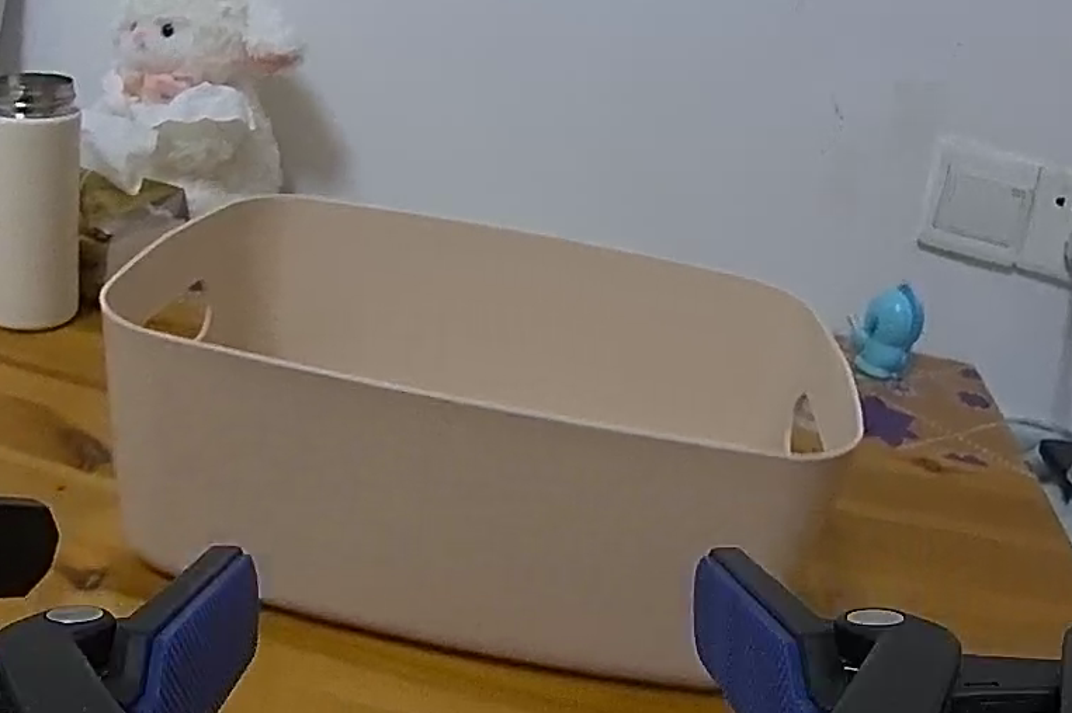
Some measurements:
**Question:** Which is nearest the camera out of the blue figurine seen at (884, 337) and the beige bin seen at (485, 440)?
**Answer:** The beige bin

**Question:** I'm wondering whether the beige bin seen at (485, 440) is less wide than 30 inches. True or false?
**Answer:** True

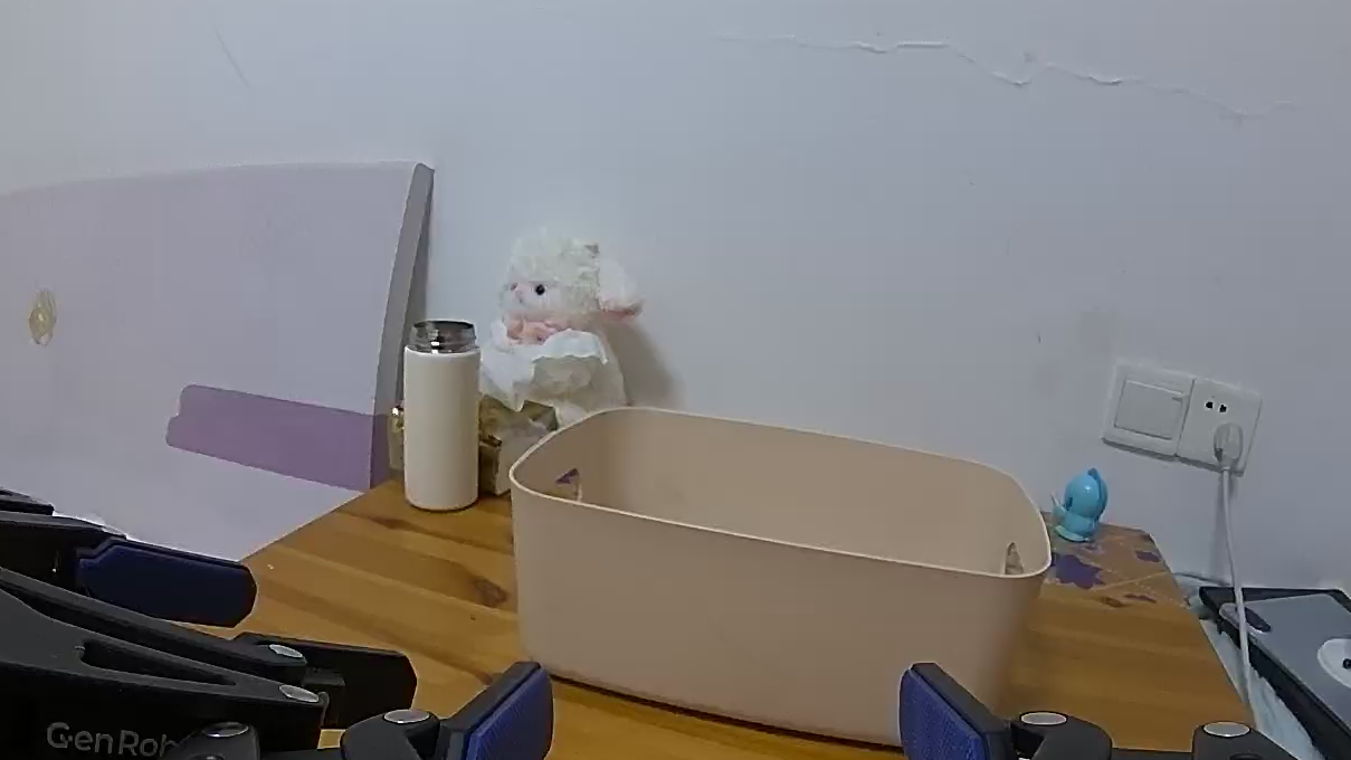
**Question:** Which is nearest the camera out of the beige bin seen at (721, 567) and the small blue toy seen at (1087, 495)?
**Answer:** The beige bin

